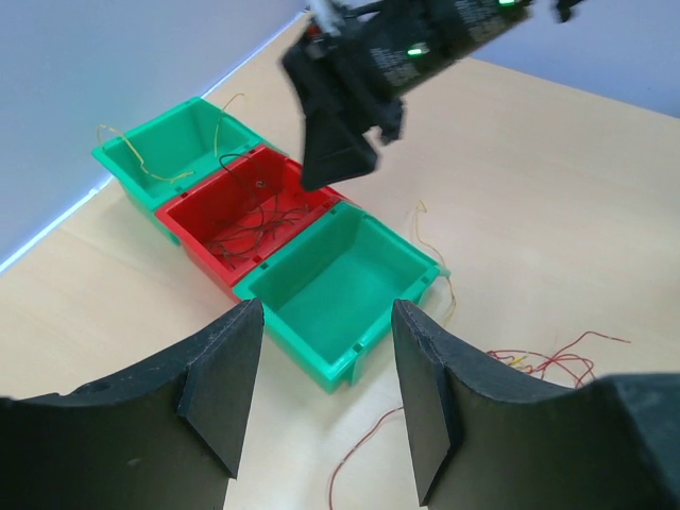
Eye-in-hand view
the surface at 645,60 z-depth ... 615mm.
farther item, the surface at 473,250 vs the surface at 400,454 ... The surface at 473,250.
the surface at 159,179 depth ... 508mm.
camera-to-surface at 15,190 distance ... 433mm.
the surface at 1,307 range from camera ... 424mm.
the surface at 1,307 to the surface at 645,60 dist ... 897mm.
